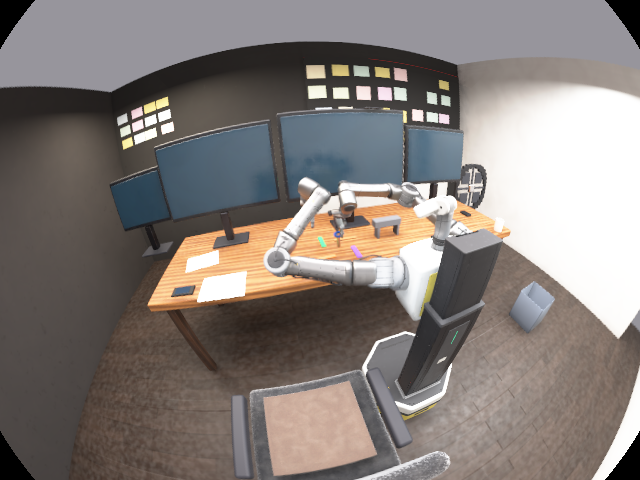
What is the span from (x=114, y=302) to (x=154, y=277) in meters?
0.783

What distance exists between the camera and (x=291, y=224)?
2.853 ft

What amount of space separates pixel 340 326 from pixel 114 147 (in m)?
3.540

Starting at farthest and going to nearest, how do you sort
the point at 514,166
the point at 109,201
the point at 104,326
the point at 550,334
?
the point at 514,166 → the point at 109,201 → the point at 104,326 → the point at 550,334

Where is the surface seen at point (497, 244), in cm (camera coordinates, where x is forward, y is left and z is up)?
(55.0, -55.6, -1.4)

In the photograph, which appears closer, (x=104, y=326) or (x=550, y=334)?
(x=550, y=334)

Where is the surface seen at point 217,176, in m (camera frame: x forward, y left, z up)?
(1.349, 0.683, 0.423)

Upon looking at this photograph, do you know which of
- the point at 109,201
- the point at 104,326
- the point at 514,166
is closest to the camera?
the point at 104,326

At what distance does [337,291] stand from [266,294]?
3.764 feet

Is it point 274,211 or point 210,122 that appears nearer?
point 210,122

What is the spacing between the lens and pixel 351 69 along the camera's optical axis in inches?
89.93

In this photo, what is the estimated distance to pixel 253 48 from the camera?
6.405 feet

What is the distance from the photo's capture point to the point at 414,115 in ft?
8.918

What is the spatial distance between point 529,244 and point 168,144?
4045 millimetres

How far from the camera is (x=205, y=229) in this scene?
289.8 centimetres

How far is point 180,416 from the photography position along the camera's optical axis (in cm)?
100.8

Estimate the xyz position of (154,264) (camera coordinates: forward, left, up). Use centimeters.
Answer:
(282.1, 257.2, -38.1)

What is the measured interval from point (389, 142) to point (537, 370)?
217.6 cm

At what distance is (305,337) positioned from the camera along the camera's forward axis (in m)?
1.692

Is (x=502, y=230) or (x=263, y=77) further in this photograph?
(x=263, y=77)

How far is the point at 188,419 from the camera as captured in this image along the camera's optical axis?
3.287 feet

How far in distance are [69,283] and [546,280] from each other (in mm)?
5201

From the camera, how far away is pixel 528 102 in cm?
155.9
